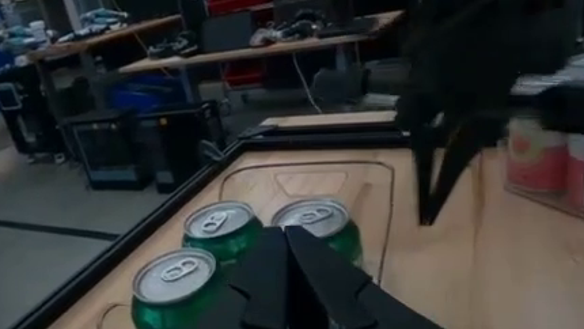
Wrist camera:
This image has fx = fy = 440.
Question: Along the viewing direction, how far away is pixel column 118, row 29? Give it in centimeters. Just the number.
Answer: 366.4

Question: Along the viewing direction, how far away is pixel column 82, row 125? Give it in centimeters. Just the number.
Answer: 297.7

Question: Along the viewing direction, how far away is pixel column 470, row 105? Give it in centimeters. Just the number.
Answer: 27.3

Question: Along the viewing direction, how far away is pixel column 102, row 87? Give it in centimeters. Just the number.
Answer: 336.7

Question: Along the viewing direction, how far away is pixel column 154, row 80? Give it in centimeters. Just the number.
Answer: 338.0

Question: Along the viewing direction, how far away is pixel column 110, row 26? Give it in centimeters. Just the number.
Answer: 380.9

